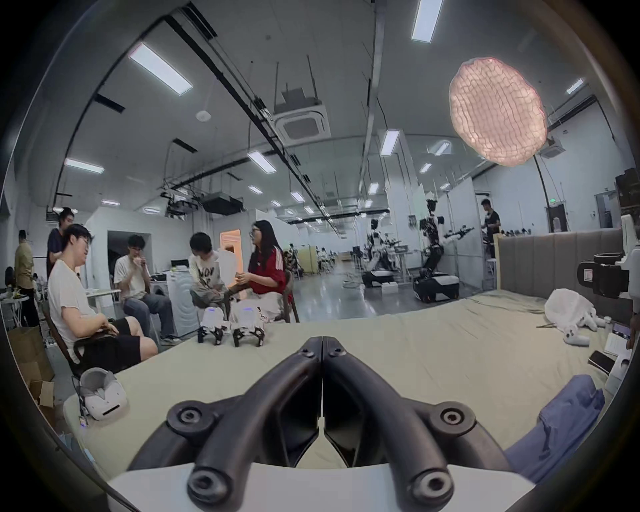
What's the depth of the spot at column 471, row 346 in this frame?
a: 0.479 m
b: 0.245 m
a
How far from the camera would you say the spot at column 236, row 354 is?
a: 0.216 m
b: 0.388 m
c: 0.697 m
c
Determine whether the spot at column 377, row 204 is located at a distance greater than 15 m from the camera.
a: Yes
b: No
b
